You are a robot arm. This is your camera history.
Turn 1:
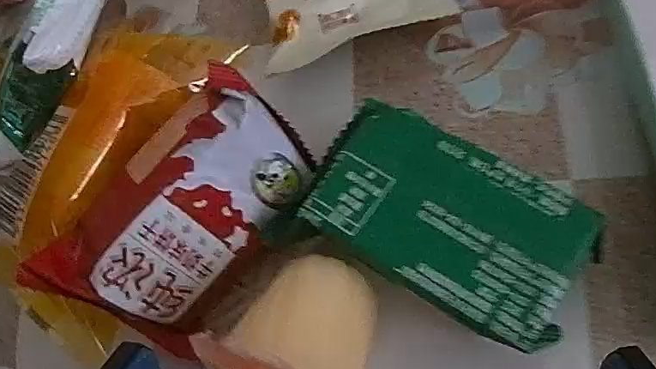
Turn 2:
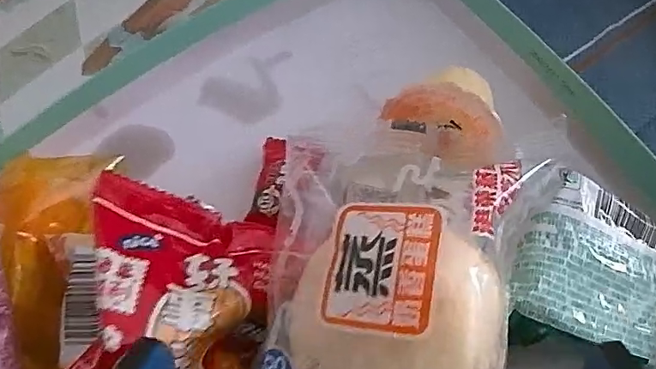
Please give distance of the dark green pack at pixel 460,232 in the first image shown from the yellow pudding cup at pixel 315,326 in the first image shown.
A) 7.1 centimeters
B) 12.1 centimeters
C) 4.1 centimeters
C
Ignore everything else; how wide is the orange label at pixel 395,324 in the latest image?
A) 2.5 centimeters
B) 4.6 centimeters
A
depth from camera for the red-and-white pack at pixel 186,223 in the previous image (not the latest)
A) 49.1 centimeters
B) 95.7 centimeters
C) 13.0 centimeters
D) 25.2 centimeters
C
